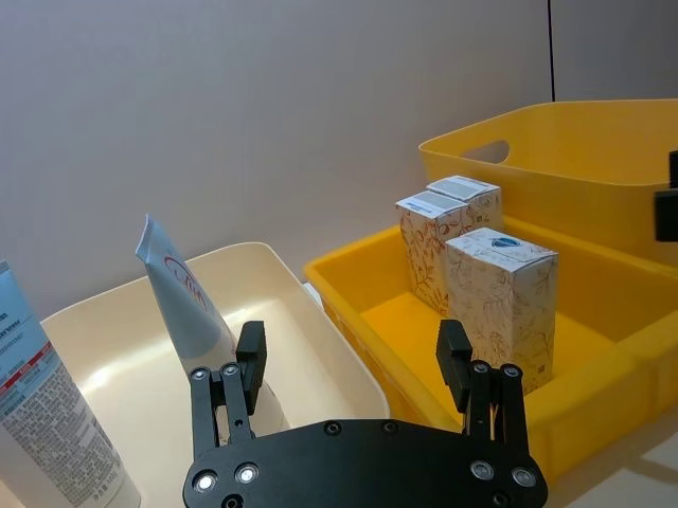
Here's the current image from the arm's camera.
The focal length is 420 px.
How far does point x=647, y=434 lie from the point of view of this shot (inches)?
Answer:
9.1 inches
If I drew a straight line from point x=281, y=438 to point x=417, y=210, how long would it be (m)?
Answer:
0.257 meters
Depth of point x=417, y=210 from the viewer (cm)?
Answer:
34.6 centimeters
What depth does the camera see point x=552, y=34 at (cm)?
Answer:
53.4 centimeters
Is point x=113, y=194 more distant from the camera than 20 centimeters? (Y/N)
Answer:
Y
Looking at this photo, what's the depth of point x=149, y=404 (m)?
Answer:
0.377 meters
